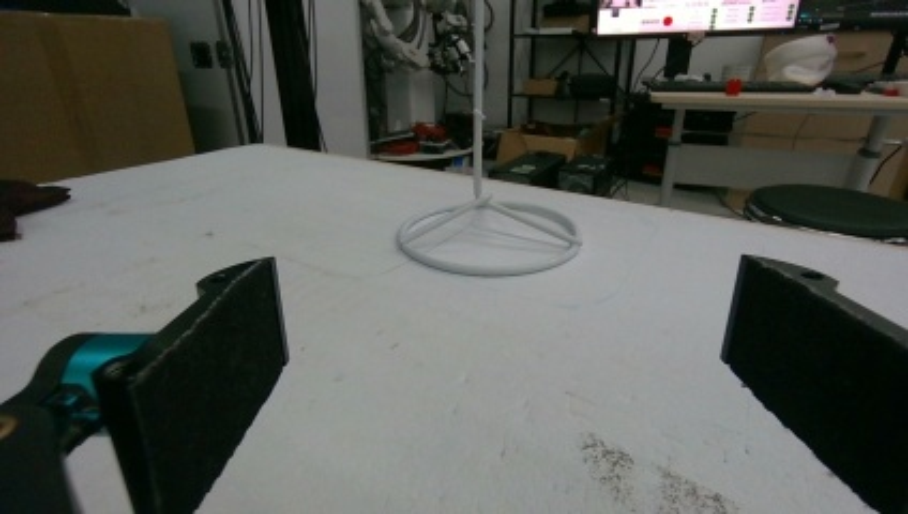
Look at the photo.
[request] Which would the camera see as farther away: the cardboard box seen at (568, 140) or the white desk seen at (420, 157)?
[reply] the white desk
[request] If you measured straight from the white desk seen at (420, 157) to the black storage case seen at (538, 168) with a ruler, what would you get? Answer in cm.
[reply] 153.1 cm
